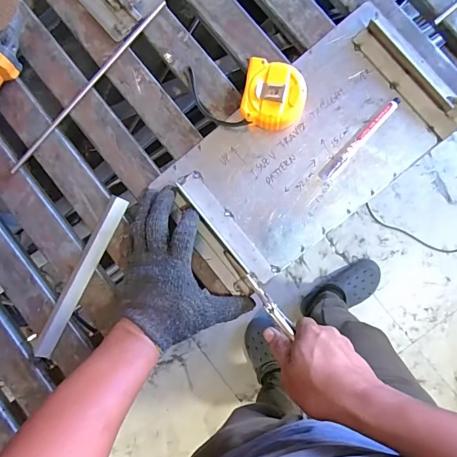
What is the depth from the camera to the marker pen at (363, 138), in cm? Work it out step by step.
Opposite edges: (399, 98), (322, 180)
True span across the line of sight ≈ 14.2 cm
Span in pixels = √((399 - 322)² + (180 - 98)²) = 112 px
Focal length ≈ 380 px
Distance from the camera = focal length × true span / span in pixels = 380 × 14.2 / 112 = 48.2 cm
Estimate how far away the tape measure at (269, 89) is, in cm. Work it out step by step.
Opposite edges: (282, 62), (269, 130)
True span across the line of sight ≈ 8.9 cm
Span in pixels = √((282 - 269)² + (130 - 62)²) = 69 px
Distance from the camera = focal length × true span / span in pixels = 380 × 8.9 / 69 = 49.0 cm
